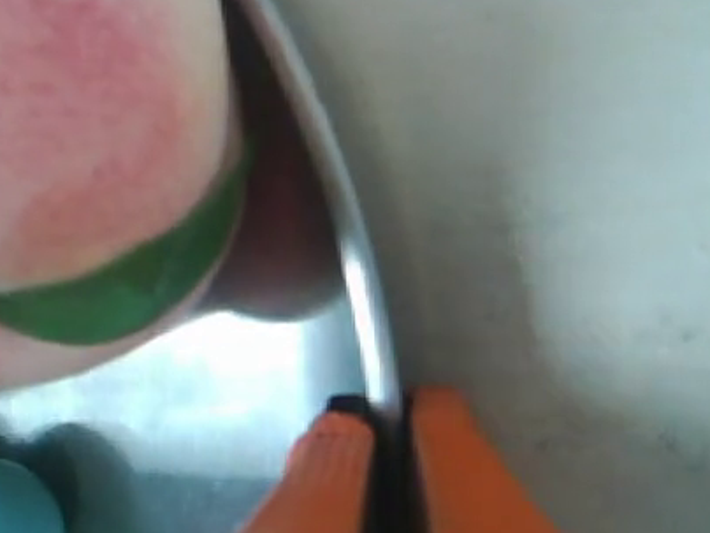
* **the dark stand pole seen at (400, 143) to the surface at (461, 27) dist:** not in frame
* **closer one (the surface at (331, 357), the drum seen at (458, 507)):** not visible
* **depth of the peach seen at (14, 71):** 8 cm
